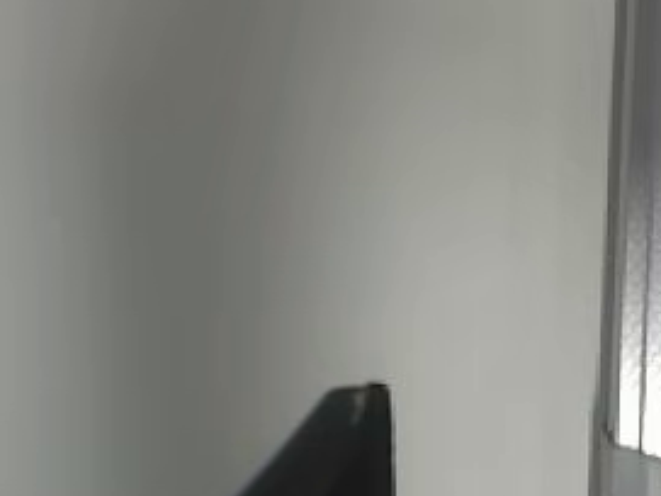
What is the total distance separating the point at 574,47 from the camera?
0.281 m

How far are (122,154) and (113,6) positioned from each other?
1.39 inches

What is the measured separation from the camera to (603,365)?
0.286 meters

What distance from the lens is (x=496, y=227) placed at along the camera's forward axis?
28.7cm

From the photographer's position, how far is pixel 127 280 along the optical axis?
0.297 meters

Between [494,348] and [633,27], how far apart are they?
84 mm

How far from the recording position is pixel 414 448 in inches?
11.51

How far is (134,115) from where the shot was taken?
294 mm

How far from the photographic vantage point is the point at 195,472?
29.8 centimetres

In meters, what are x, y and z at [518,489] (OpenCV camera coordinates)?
(0.045, 0.058, 0.291)

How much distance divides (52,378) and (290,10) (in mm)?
104

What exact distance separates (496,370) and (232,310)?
0.214ft

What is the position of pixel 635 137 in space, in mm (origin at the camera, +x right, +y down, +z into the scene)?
(72, -26, 278)

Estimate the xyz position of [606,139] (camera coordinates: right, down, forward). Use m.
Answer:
(0.066, -0.026, 0.282)

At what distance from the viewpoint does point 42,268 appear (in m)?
0.299

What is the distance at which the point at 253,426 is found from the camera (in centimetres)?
29.6

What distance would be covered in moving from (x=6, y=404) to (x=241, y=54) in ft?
0.326
